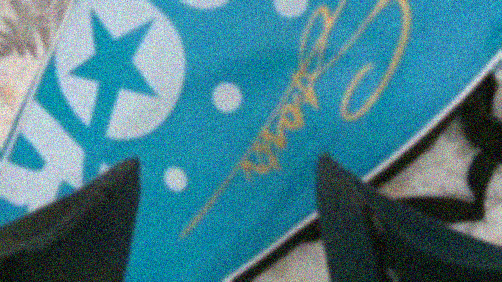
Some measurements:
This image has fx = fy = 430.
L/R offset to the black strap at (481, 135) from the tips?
139 millimeters to the right.
